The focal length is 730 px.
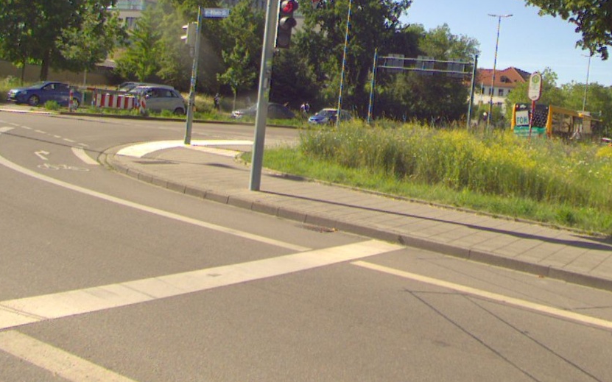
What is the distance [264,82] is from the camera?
79.3m

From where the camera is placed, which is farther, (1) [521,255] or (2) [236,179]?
(2) [236,179]

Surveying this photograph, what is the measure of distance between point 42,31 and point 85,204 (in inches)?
1751

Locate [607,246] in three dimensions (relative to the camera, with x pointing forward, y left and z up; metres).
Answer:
(10.33, -4.32, -0.77)

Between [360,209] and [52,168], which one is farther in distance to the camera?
[52,168]

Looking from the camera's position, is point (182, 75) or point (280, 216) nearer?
point (280, 216)

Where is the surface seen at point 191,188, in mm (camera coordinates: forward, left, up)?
(12034, 1852, 65)

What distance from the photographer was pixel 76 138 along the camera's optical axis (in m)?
18.4

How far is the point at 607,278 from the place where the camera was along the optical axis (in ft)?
27.4

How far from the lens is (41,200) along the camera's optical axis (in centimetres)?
978

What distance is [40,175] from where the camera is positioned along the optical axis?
12.1 metres

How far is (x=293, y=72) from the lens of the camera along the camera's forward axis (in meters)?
79.1

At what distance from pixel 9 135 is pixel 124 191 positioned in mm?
7229

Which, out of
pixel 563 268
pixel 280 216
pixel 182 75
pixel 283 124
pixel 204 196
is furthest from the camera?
pixel 182 75

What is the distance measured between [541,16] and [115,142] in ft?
57.9

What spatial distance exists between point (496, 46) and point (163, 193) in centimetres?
6556

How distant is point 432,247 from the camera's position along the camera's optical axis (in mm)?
9484

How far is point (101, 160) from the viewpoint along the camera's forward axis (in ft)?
50.2

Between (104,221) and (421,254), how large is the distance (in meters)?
3.87

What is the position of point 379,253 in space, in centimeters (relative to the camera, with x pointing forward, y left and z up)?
(885, -89, -72)

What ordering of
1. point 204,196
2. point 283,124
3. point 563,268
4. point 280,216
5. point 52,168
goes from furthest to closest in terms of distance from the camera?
1. point 283,124
2. point 52,168
3. point 204,196
4. point 280,216
5. point 563,268

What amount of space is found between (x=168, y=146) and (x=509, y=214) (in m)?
9.67

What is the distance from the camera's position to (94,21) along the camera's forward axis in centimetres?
4635
